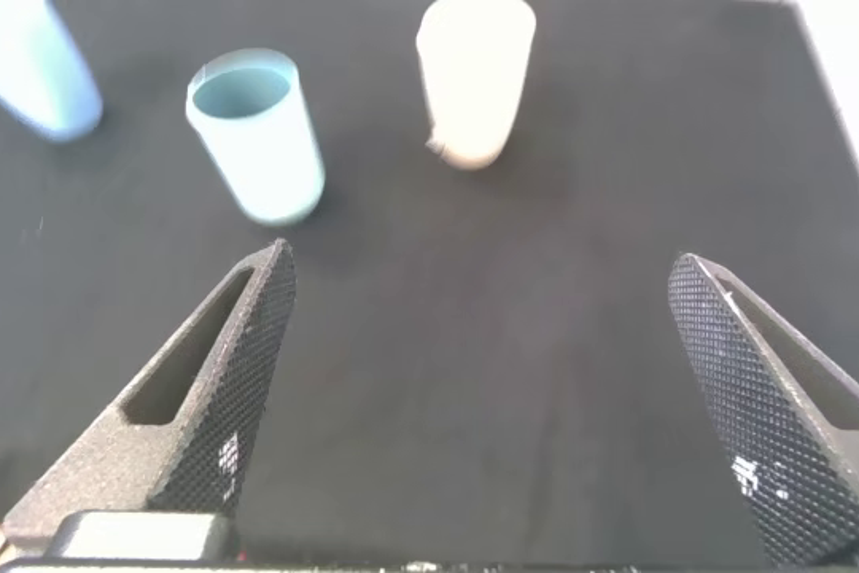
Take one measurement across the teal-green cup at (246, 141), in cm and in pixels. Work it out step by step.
Physical size ≈ 6.9 cm
Edges: (209, 152), (310, 123)
Size in the image = √((310 - 209)² + (152 - 123)²) = 105 px
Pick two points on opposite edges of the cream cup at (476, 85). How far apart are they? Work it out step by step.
Physical size ≈ 7.4 cm
Edges: (423, 85), (524, 85)
Size in the image = 524 - 423 = 101 px
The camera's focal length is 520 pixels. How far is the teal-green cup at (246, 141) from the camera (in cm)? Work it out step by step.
Distance from the camera = focal length × physical size / size in the image = 520 × 6.9 / 105 = 34.2 cm
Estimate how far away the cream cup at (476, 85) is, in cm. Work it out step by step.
Distance from the camera = focal length × physical size / size in the image = 520 × 7.4 / 101 = 38.1 cm
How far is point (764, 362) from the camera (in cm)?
9.3
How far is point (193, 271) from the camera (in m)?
0.387
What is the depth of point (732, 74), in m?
0.486
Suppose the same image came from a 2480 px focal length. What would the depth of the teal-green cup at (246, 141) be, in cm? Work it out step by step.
Distance from the camera = focal length × physical size / size in the image = 2480 × 6.9 / 105 = 163.0 cm
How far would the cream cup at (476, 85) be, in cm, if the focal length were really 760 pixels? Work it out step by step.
Distance from the camera = focal length × physical size / size in the image = 760 × 7.4 / 101 = 55.7 cm
